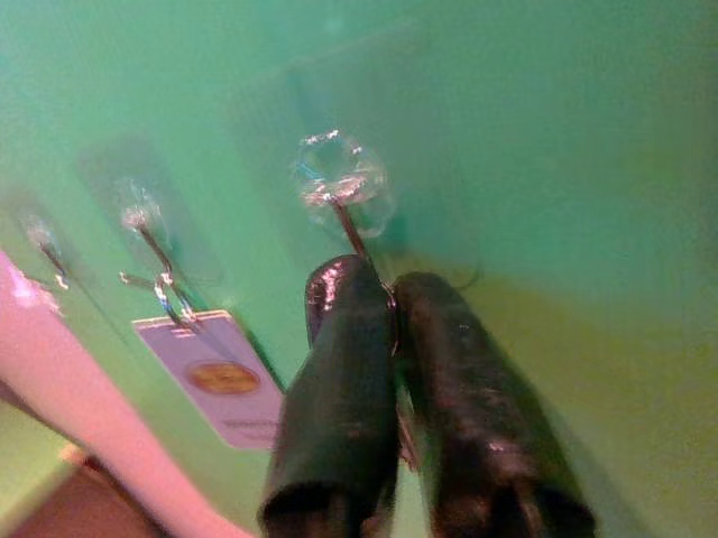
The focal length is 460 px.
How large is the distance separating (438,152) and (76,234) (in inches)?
6.96

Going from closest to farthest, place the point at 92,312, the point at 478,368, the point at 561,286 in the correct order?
the point at 478,368 < the point at 561,286 < the point at 92,312

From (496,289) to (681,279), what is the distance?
1.36 inches

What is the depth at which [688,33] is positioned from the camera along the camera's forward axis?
61mm

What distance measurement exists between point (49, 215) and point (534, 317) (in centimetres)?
20.6

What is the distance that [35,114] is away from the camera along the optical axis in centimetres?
15.7

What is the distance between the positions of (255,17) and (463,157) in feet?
0.170

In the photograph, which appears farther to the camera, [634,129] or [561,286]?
[561,286]

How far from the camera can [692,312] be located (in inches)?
3.25

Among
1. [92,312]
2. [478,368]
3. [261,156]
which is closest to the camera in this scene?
[478,368]

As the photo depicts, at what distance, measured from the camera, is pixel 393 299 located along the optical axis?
0.101 metres

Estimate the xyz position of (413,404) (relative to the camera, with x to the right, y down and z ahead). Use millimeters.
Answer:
(9, 23, 73)

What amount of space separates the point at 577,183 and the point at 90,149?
0.151m

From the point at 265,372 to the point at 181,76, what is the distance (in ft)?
0.364

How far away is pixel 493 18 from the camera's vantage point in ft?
0.235

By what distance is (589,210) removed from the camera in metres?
0.081

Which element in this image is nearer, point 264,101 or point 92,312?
point 264,101

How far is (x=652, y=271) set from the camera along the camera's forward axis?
0.269 feet

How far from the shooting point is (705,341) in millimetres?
84

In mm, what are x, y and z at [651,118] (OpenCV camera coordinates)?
(45, -23, 69)

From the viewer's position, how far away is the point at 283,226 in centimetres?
12.4

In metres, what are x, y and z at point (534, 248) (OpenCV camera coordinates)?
(0.036, -0.003, 0.091)
